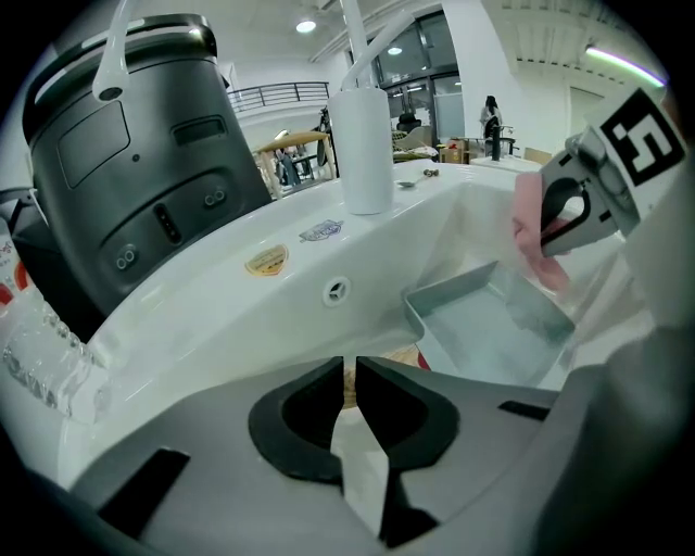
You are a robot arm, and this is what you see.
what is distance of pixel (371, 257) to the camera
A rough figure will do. 150 mm.
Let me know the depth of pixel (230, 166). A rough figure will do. 301 mm.
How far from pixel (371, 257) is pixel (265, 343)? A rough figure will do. 115 mm.
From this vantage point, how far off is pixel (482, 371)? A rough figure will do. 133 mm.
